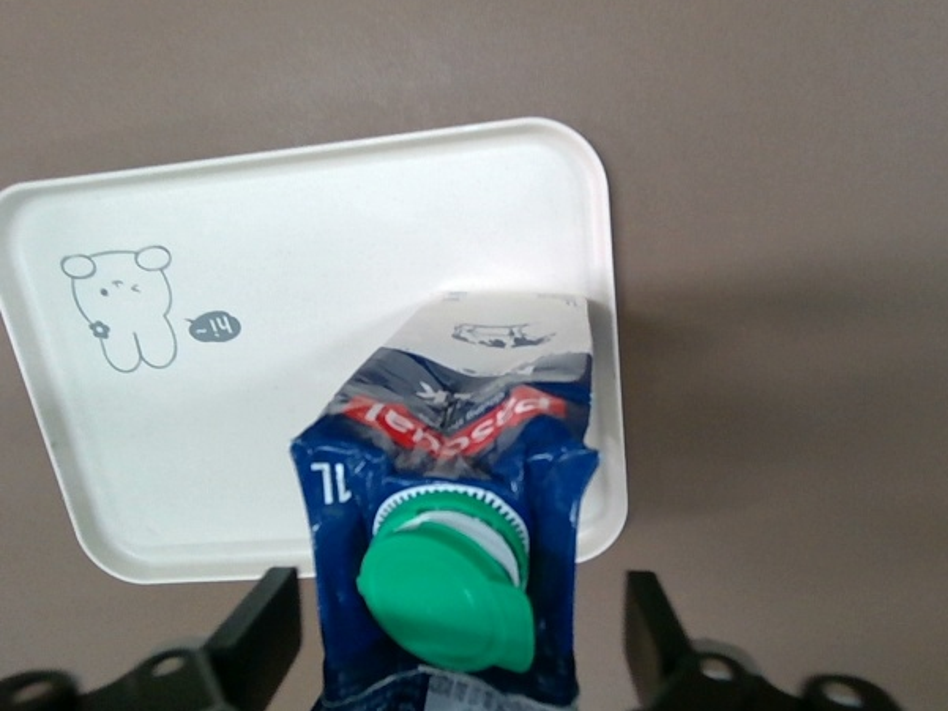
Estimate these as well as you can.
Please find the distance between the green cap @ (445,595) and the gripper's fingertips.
Roughly 4.6 centimetres.
